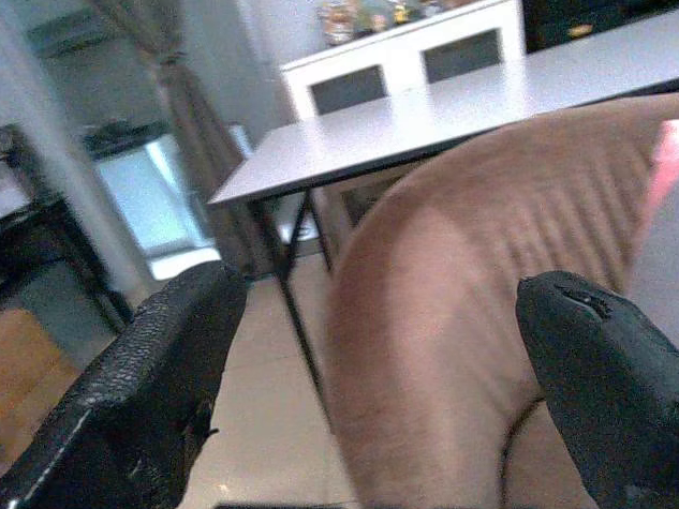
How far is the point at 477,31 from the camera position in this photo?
1258 mm

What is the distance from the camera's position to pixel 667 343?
6.8 centimetres

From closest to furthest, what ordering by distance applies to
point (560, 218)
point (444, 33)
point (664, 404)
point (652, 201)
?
point (664, 404), point (652, 201), point (560, 218), point (444, 33)

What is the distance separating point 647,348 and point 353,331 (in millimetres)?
427

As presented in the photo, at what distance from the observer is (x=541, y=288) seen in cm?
9.4

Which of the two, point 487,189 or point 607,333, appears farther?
point 487,189

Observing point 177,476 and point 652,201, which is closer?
point 177,476

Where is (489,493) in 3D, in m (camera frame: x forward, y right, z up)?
(0.480, 0.166, -0.264)

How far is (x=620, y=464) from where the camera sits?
0.068 metres

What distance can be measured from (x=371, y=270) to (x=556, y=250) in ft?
0.888

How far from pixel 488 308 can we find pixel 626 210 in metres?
0.247

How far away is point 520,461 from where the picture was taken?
1.863 feet

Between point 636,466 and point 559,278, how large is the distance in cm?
4.1

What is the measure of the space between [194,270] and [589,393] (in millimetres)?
78

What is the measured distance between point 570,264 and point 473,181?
0.175 meters

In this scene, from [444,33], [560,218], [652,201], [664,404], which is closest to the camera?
[664,404]

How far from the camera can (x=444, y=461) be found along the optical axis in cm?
42.8

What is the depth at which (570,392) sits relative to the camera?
81mm

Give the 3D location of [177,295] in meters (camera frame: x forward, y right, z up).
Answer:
(0.079, -0.029, -0.007)

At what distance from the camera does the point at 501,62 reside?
1272mm

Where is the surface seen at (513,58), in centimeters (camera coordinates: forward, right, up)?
(126.9, 50.8, 57.3)

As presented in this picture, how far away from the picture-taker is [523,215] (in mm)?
605

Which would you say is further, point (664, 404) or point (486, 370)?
point (486, 370)
